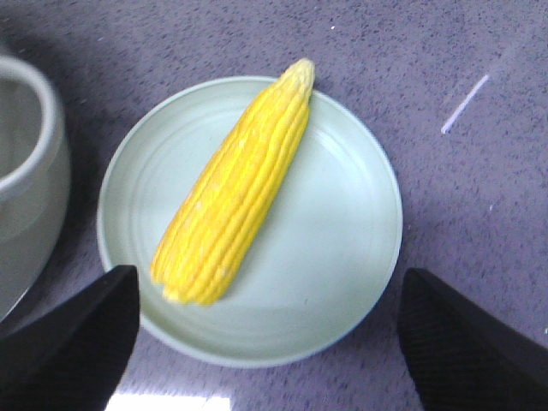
Determine if the light green plate is positioned left of the end effector. Write 1 for yes and 0 for no.
Answer: 0
How far is the corn from the end of the gripper fingers in cm? Digits only.
Answer: 13.4
Determine if the end effector, advanced 9 centimeters along its pointing direction, would still be short of the light green plate. Write 1 for yes and 0 for no.
Answer: 1
